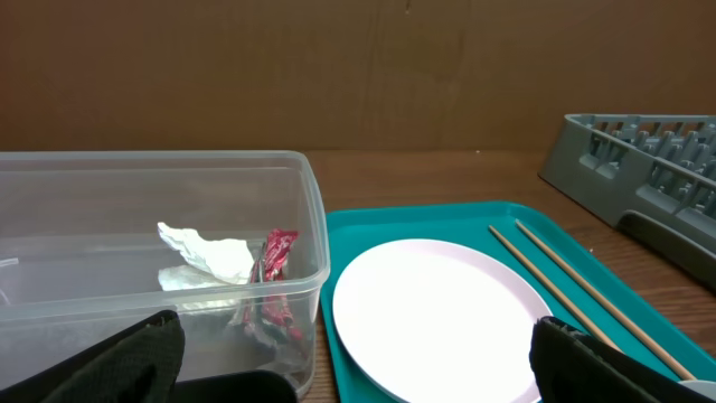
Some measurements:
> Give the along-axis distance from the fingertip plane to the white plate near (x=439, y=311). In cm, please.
Estimated 17 cm.
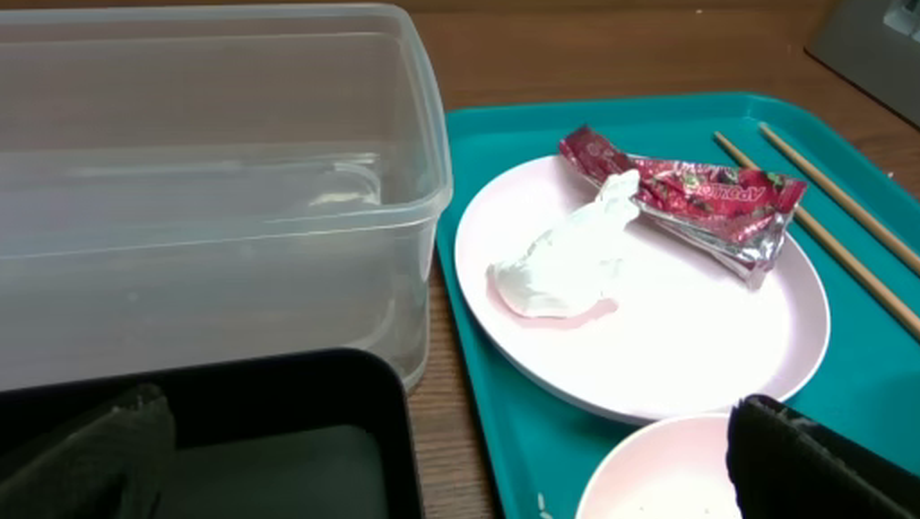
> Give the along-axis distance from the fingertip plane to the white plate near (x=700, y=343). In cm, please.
Estimated 15 cm.
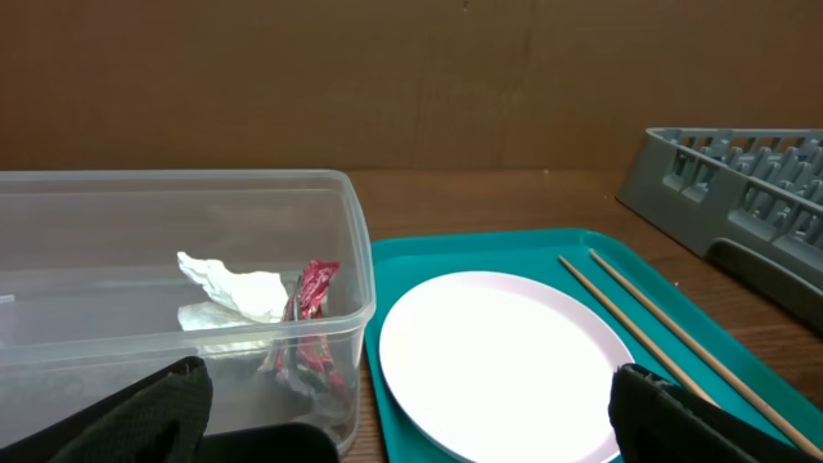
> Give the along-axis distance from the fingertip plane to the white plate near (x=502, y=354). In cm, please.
Estimated 17 cm.
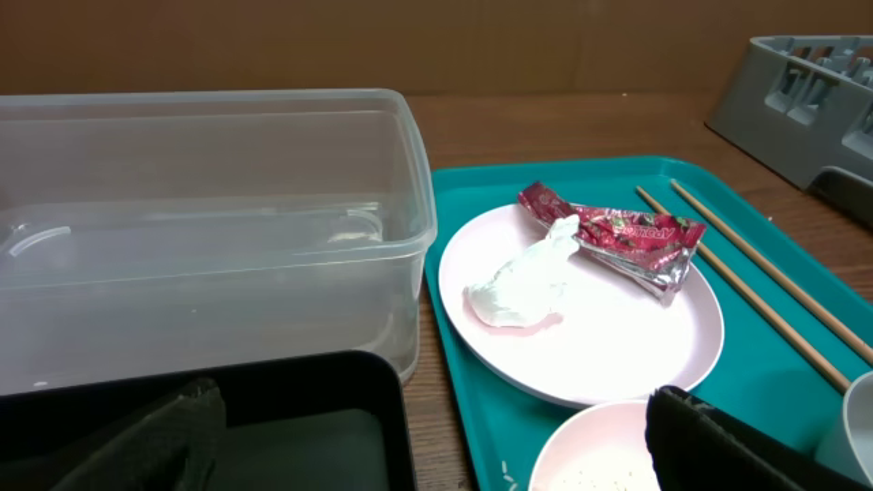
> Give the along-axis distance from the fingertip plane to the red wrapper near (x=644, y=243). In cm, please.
Estimated 21 cm.
